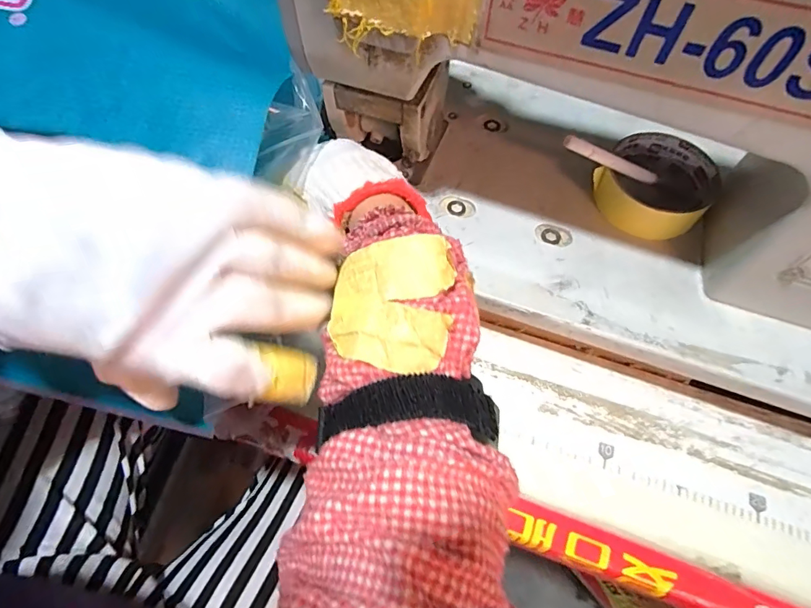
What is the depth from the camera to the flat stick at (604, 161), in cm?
32.9
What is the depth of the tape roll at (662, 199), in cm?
34.5
